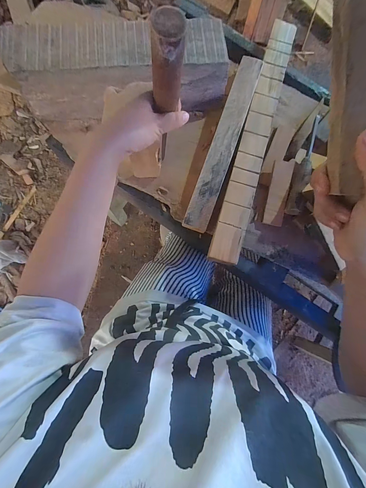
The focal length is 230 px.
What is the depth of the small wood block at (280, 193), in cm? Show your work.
Edges: (285, 161), (271, 225)
Physical span ≈ 14.1 cm
Span in pixels = √((285 - 271)² + (225 - 161)²) = 66 px
Depth = focal length × physical span / span in pixels = 230 × 14.1 / 66 = 49.1 cm
